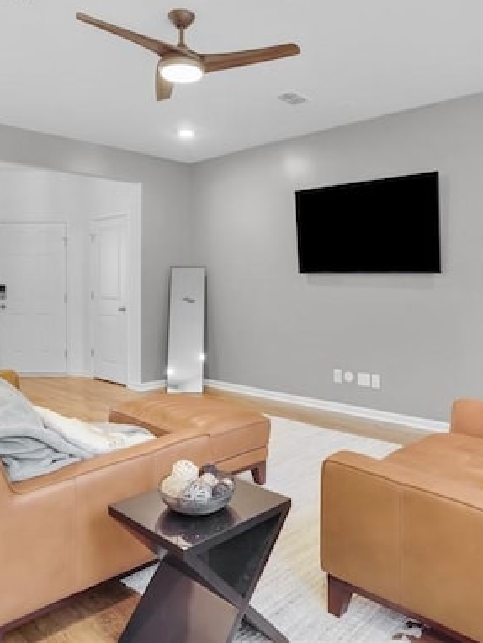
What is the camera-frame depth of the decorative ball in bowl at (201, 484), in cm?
162.1
